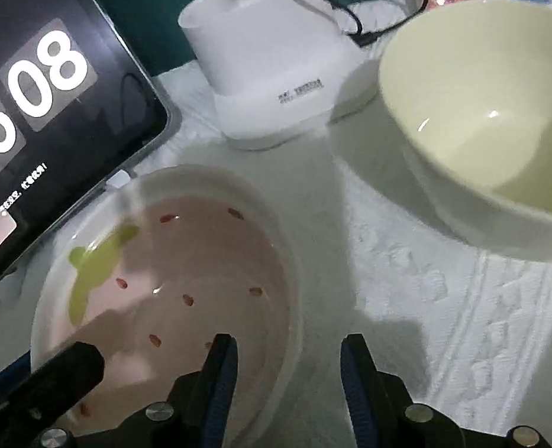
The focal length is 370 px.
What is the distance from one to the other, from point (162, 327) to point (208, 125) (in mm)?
138

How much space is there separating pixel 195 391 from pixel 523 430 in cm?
8.3

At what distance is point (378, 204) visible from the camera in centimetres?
16.8

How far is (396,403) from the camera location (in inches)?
3.13

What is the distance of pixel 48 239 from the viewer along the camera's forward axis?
0.814 ft

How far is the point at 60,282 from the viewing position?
143 millimetres

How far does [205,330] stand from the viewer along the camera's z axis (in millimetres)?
162

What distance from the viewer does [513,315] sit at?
0.121 metres

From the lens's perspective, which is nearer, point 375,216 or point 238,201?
point 238,201

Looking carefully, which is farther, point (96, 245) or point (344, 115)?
point (344, 115)

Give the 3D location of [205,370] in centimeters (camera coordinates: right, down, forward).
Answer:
(-2.0, 4.1, 9.6)

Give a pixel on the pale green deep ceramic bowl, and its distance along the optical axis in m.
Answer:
(530, 122), 0.152 m

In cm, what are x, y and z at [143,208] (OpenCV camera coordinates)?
(-5.9, -0.8, 15.6)

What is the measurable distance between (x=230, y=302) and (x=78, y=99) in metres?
0.169

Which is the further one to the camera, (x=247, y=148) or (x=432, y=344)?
(x=247, y=148)

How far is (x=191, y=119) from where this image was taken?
0.249 meters

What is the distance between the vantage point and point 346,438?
4.82 inches

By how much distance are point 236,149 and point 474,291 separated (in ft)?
0.508
